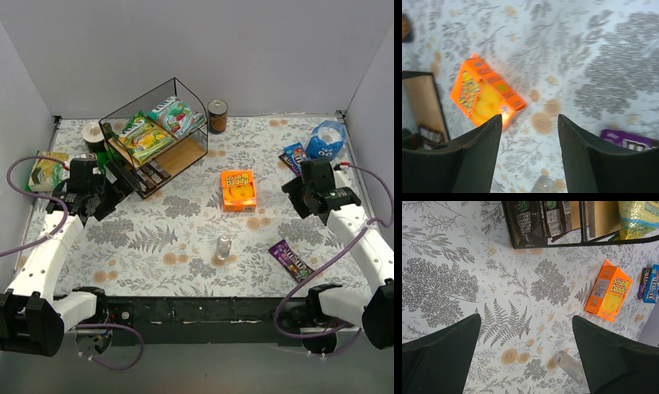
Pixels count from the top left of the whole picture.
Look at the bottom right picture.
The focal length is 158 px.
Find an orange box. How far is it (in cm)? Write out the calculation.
Position in the image: (608, 294)
Edges: (599, 316), (619, 268)
Size in pixels = sqrt((619 - 599)**2 + (316 - 268)**2) = 52 px
Actual size ~ 13.4 cm
Distance from the camera = focal length * actual size / size in pixels = 158 * 13.4 / 52 = 40.7 cm
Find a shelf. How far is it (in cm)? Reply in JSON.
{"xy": [522, 225], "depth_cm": 24.9}
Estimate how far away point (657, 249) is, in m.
0.566
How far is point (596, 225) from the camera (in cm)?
14.1
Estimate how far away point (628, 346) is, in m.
0.072
